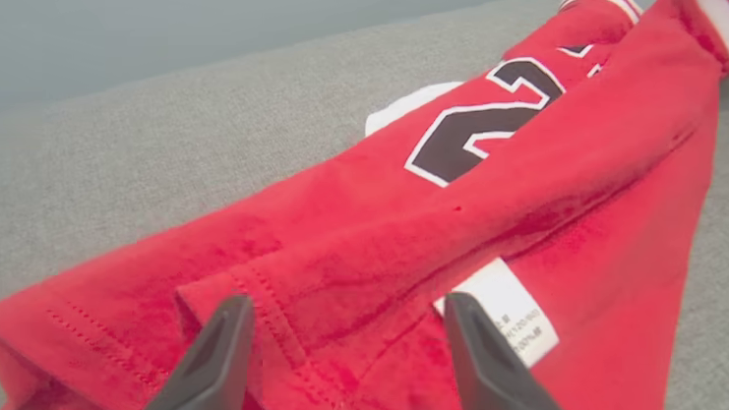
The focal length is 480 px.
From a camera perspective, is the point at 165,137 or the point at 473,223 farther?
the point at 165,137

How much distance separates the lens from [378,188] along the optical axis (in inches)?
7.17

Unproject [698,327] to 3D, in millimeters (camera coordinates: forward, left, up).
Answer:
(174, -121, -45)

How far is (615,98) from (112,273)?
0.20 m

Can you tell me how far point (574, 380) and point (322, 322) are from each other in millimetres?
80

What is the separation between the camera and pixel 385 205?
17.6 cm

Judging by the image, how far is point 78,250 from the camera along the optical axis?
0.20 meters

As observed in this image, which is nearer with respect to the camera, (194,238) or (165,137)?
(194,238)

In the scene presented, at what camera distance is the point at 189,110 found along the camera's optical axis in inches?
10.99

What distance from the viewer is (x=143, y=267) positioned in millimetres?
137

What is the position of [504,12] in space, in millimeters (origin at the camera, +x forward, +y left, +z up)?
(384, -106, 147)

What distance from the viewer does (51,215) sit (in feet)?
0.69

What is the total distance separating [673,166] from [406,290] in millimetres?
134

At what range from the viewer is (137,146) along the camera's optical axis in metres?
0.25

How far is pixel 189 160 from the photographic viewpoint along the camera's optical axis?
241mm

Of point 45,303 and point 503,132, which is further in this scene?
point 503,132

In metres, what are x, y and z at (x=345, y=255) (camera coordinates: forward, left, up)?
(0.135, 0.005, -0.014)

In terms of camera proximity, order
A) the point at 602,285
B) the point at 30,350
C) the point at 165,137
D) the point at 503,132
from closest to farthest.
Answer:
the point at 30,350
the point at 602,285
the point at 503,132
the point at 165,137

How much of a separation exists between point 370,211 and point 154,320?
0.08 m

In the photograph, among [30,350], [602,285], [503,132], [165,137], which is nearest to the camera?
[30,350]

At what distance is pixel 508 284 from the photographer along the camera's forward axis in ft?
0.50

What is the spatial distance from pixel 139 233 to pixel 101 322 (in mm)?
77

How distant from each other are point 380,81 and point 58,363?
227 millimetres
